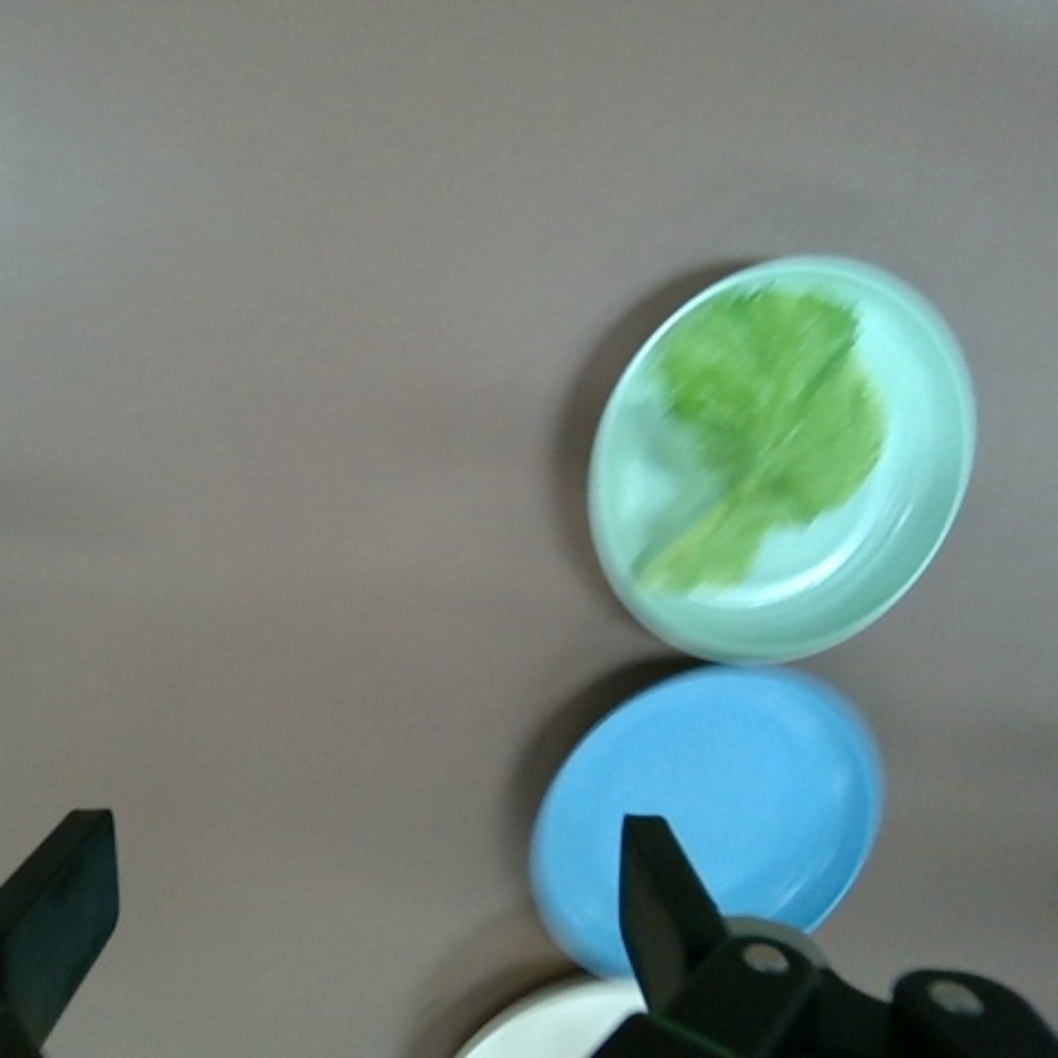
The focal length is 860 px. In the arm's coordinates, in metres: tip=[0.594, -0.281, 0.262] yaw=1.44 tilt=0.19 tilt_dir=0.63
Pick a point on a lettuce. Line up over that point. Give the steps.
Lettuce: at (765, 430)
Going straight down, the gripper lands at: (326, 543)
Gap right in the picture ≈ 0.219 m
Gap up in the picture ≈ 0.051 m
Picture right, in the arm's axes = (cos(yaw), sin(yaw)) = (cos(1.44), sin(1.44)) = (0.130, 0.991)
Picture up, in the arm's axes = (-sin(yaw), cos(yaw)) = (-0.991, 0.130)
Move = gap right × picture right + gap up × picture up = 0.219 × (0.130, 0.991) + 0.051 × (-0.991, 0.130) = (-0.022, 0.224) m
Target = tip + move = (0.594, -0.281) + (-0.022, 0.224) = (0.572, -0.057) m
Length of the move = √((-0.022)² + 0.224²) = 0.225 m
Lined up to begin with (within 0.02 m)? 0.225 ≥ 0.02, so no
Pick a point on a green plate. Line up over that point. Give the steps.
Green plate: at (920, 532)
Going straight down, the gripper lands at: (326, 543)
Gap right in the picture ≈ 0.307 m
Gap up in the picture ≈ -0.004 m
Picture right, in the arm's axes = (cos(yaw), sin(yaw)) = (cos(1.44), sin(1.44)) = (0.130, 0.991)
Picture up, in the arm's axes = (-sin(yaw), cos(yaw)) = (-0.991, 0.130)
Move = gap right × picture right + gap up × picture up = 0.307 × (0.130, 0.991) + (-0.004) × (-0.991, 0.130) = (0.044, 0.304) m
Target = tip + move = (0.594, -0.281) + (0.044, 0.304) = (0.638, 0.023) m
Length of the move = √(0.044² + 0.304²) = 0.307 m
Lined up to begin with (within 0.02 m)? 0.307 ≥ 0.02, so no
